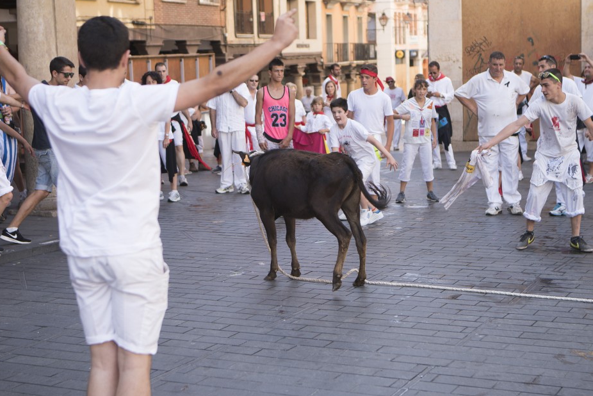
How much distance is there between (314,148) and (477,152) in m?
2.55

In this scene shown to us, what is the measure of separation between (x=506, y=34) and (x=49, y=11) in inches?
407

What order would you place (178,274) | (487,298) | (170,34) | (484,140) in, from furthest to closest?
(170,34), (484,140), (178,274), (487,298)

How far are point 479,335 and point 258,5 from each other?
36.1 metres

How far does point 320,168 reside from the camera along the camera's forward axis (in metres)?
7.70

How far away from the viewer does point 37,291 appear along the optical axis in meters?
7.85

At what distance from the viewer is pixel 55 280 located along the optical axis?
325 inches

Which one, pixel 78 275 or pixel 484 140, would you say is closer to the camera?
pixel 78 275

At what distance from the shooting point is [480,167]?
10.8m

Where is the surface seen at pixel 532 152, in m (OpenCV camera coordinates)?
(4.93, -0.96, 18.93)

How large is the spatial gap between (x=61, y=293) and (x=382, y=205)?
2.87 meters

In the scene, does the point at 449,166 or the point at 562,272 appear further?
the point at 449,166

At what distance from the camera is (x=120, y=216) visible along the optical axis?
11.4 feet

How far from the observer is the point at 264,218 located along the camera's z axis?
7.99m

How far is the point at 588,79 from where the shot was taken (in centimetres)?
1396

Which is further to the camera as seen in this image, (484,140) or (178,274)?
(484,140)

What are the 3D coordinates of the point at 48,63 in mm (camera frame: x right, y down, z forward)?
(-3101, -1681, 11369)

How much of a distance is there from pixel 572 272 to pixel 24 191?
8092 millimetres

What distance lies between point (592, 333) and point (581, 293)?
117 centimetres

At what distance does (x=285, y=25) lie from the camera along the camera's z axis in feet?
11.5

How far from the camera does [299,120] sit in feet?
40.3

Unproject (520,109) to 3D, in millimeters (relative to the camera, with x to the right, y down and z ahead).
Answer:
(3980, -1577, 16124)

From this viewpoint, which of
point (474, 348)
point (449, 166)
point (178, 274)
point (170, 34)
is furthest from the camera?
point (170, 34)
